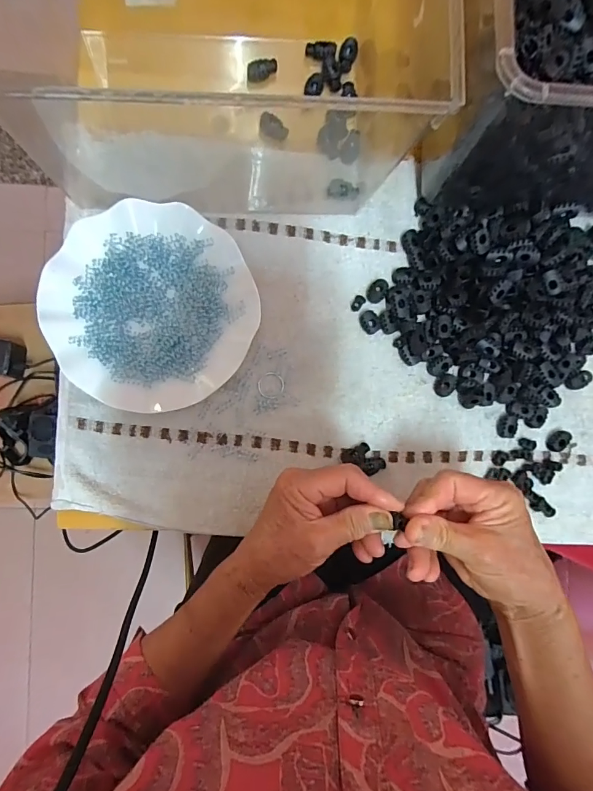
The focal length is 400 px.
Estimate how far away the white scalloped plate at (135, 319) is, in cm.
36.3
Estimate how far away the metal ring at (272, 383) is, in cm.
37.6
